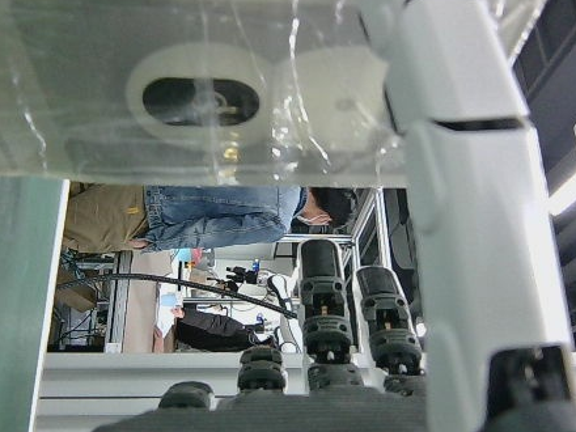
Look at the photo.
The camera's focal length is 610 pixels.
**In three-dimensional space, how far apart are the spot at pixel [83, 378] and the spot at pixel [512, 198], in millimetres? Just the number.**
374

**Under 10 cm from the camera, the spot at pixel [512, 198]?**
Yes.

